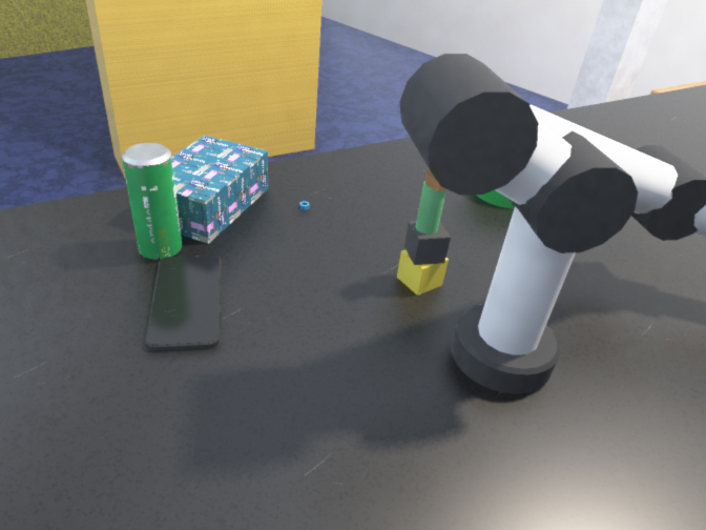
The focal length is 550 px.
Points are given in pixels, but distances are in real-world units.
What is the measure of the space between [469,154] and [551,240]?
110 mm

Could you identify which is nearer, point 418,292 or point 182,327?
point 182,327

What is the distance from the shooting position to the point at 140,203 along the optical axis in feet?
1.98

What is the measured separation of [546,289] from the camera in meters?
0.49

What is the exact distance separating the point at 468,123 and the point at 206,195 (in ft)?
1.30

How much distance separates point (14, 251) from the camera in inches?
25.34

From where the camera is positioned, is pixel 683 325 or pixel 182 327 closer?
pixel 182 327

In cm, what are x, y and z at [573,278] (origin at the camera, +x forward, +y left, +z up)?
(70.4, -27.0, -1.6)

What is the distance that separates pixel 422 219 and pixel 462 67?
23.2 centimetres

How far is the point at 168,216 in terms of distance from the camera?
0.63 meters

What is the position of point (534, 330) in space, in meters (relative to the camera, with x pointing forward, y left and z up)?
(0.519, -0.165, -0.060)

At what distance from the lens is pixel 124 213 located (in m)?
0.73

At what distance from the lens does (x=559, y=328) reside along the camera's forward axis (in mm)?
626

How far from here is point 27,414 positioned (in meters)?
0.46

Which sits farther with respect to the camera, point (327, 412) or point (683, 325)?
point (683, 325)

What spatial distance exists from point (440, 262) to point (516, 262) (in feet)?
0.52

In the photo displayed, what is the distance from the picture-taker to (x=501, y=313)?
517 millimetres
